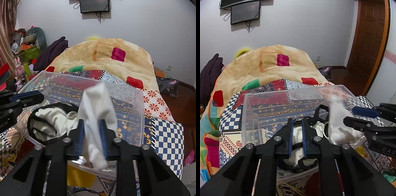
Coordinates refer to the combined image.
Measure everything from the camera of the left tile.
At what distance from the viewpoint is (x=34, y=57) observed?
3.946 feet

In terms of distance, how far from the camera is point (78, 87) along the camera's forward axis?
21.8cm

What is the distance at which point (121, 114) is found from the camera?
0.724ft

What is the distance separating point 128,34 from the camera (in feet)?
3.40

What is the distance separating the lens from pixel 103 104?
12.4 cm

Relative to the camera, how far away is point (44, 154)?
0.189ft

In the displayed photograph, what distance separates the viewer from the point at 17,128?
98 millimetres

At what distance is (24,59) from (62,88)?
5.005 feet

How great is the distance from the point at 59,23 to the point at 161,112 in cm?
169.3

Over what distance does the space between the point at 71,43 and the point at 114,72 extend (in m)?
1.26

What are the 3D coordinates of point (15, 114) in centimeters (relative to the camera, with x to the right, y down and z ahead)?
(-9.5, 1.9, 7.6)

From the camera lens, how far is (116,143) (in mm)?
73

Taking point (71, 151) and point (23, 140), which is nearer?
point (71, 151)

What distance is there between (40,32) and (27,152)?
1.78m

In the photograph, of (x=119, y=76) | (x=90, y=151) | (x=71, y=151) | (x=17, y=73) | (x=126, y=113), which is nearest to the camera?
(x=71, y=151)

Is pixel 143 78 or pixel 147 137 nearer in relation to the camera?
pixel 147 137

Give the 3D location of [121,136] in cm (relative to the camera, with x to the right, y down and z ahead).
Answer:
(4.9, 8.1, 17.8)
